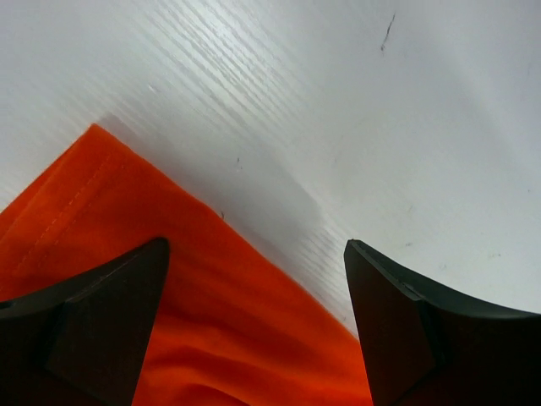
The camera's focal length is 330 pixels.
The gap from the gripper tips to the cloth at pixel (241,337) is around 5.7 cm.
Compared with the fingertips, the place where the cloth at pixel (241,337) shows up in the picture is lower.
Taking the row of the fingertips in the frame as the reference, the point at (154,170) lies above it.
